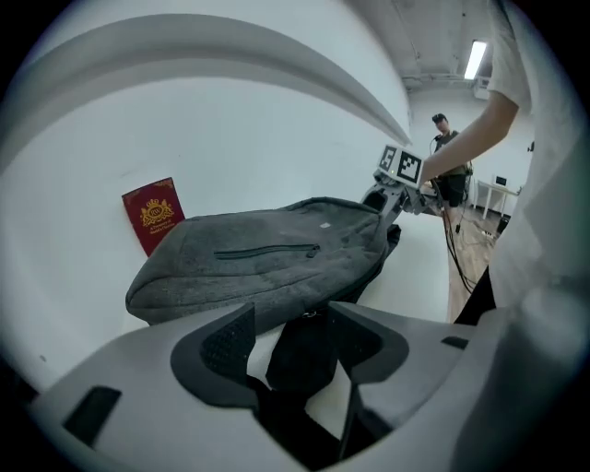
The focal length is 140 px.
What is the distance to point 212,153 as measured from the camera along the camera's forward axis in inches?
15.35

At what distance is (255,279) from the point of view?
0.151 metres

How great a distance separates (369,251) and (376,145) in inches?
65.62

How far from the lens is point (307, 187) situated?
72.8 centimetres

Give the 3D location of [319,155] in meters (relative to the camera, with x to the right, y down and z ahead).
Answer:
(0.143, -0.456, 0.720)

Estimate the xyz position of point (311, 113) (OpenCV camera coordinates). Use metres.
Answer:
(0.090, -0.645, 0.596)

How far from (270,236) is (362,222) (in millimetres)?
169

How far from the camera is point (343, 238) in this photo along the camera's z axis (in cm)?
24.5

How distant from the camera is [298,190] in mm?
690

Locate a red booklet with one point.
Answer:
(154, 215)

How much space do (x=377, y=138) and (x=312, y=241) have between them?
1702 millimetres

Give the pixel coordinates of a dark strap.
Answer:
(305,355)

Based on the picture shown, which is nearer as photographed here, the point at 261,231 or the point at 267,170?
the point at 261,231

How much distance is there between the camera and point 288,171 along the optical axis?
24.23 inches

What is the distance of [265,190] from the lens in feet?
1.865

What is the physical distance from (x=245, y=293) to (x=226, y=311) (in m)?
0.055

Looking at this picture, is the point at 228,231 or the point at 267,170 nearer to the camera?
the point at 228,231

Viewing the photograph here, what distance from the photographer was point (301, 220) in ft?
1.112

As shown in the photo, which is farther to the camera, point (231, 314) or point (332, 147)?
point (332, 147)
